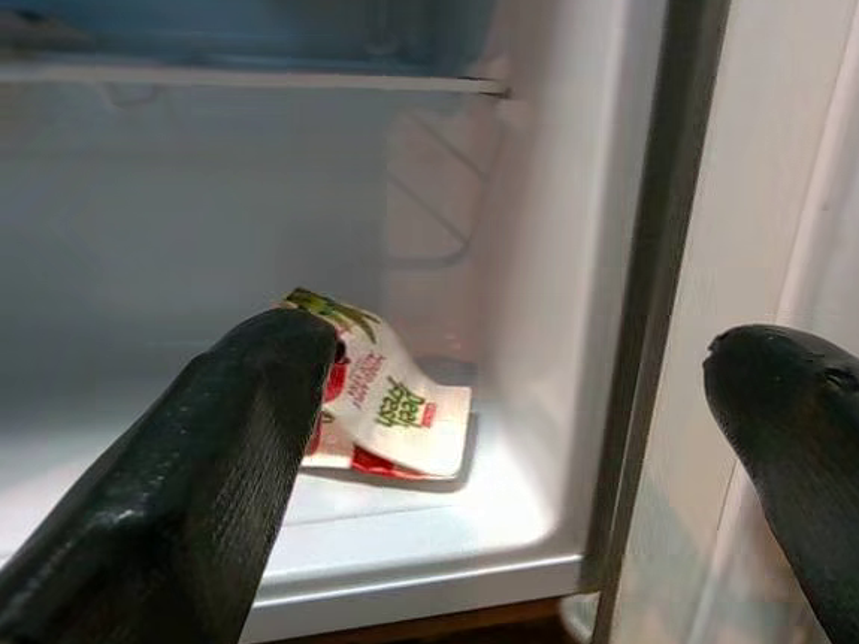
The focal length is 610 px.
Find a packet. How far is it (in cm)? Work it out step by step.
Pixel: (390, 422)
Endpoints: (361, 471), (380, 318)
Apparent span = √((380 - 361)² + (471 - 318)²) = 154 px
Actual span ≈ 7.9 cm
Distance = focal length · actual span / apparent span = 610 · 7.9 / 154 = 31.3 cm
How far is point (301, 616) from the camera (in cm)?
22.8
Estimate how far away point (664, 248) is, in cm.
18.3
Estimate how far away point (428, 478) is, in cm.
27.7
